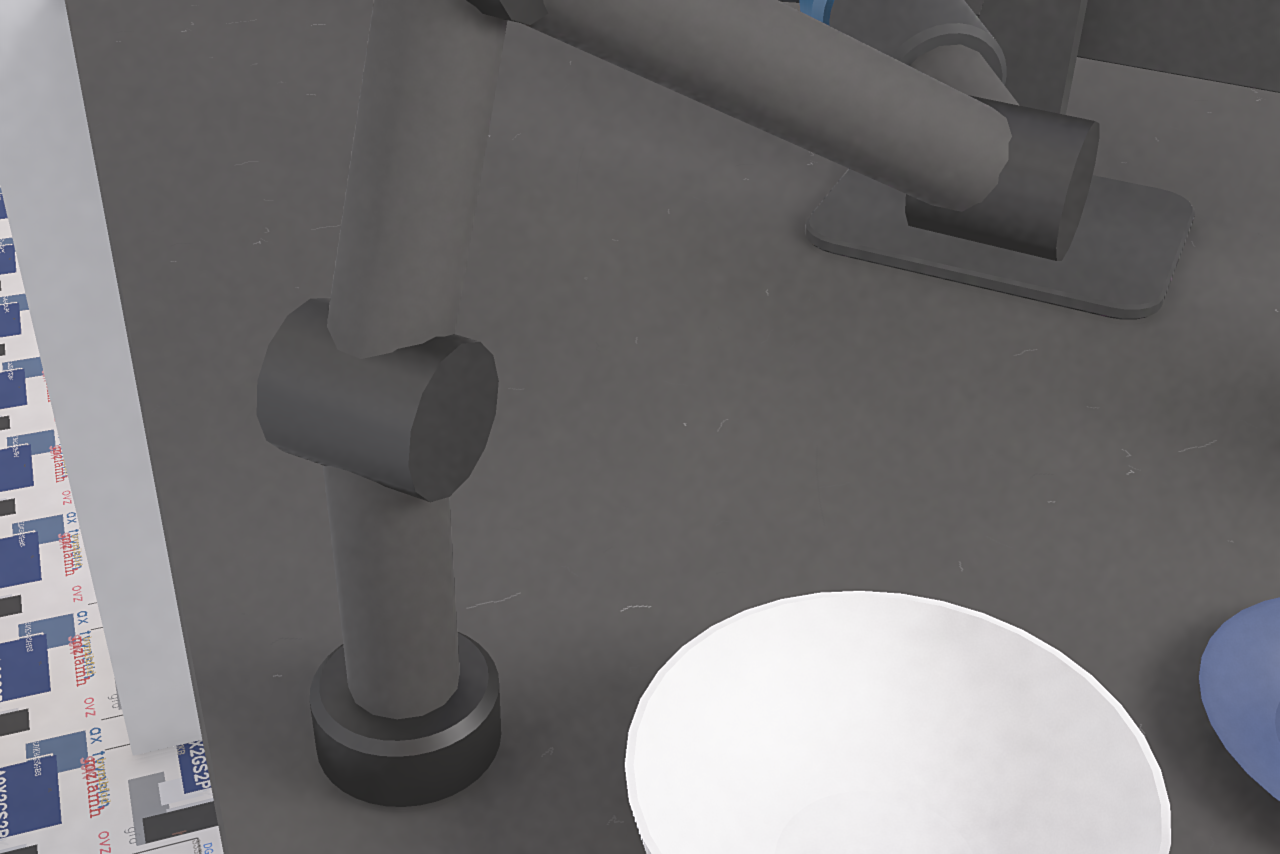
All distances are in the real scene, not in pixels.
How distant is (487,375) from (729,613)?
0.210m

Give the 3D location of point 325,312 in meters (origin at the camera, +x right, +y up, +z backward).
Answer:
(-0.104, 0.038, -0.516)

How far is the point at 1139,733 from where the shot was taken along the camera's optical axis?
552mm

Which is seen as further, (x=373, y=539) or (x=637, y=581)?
(x=637, y=581)

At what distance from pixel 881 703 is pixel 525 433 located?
0.259 m

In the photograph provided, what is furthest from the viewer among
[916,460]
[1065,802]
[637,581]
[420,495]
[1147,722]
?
[916,460]

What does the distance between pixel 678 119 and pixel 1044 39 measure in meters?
0.308

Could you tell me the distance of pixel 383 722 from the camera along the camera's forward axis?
578 millimetres

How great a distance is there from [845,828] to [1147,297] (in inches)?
17.68

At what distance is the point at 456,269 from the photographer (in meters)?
0.503

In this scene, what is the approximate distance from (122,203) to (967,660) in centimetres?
64.2

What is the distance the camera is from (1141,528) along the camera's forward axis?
741 millimetres

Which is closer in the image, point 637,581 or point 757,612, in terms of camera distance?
point 757,612

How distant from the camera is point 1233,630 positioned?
0.655 meters

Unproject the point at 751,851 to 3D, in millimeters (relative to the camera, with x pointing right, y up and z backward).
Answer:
(41, -155, -570)

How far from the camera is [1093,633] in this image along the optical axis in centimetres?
67.9

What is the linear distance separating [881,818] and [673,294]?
1.326 feet

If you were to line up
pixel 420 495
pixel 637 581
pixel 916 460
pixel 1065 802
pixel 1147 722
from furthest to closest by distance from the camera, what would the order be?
pixel 916 460, pixel 637 581, pixel 1147 722, pixel 1065 802, pixel 420 495

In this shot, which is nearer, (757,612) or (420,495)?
(420,495)

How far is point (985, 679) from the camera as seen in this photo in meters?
0.604

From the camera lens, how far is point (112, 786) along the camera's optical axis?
1794 mm

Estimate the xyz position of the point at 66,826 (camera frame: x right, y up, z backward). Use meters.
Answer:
(-0.642, -0.447, -1.745)

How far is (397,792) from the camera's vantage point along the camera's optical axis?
0.581m
